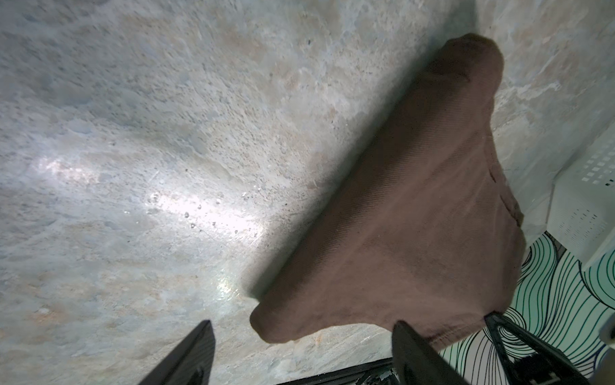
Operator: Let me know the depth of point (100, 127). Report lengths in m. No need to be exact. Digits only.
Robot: 0.10
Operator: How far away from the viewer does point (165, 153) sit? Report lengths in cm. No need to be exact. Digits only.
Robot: 12
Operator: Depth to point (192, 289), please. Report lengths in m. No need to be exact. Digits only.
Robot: 0.17
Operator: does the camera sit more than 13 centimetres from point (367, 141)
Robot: yes
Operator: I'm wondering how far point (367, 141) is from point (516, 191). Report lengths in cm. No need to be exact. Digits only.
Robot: 36
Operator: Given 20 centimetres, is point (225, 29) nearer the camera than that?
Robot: yes
